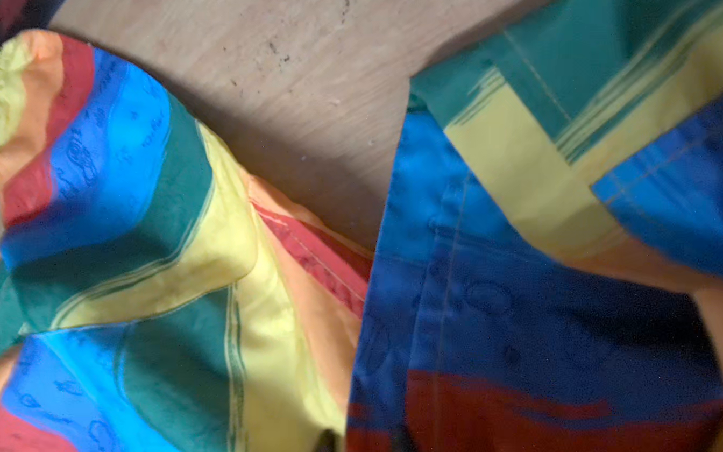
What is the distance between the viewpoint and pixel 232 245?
195mm

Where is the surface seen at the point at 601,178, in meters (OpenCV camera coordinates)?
(0.067, -0.012, 0.103)

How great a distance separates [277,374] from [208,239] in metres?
0.09

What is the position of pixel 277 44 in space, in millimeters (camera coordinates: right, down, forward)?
(-45, -90, 195)

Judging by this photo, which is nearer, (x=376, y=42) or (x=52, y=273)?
(x=376, y=42)

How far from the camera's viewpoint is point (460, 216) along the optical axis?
12.9 centimetres

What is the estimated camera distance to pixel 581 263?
10.9 centimetres

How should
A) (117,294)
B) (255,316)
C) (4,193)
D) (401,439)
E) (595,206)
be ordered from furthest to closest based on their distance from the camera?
(4,193) → (117,294) → (255,316) → (595,206) → (401,439)

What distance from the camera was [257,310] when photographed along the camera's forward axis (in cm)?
16.8

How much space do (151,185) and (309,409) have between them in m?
0.18

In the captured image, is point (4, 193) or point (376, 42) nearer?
point (376, 42)

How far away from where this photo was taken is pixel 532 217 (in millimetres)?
114

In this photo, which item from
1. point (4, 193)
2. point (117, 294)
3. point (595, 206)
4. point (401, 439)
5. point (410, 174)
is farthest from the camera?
point (4, 193)

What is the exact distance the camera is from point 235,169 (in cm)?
17.9

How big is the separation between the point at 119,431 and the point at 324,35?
0.694 ft

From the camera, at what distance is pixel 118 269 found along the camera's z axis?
0.688ft

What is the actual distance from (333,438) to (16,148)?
15.85 inches

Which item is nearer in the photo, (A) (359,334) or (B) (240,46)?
(A) (359,334)

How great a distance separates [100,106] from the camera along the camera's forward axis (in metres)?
0.26

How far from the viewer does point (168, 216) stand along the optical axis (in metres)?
0.22

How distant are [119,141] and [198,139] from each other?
9.2 cm

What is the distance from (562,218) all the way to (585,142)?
21 mm

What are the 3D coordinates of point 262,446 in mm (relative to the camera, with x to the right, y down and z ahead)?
(-36, 76, 129)
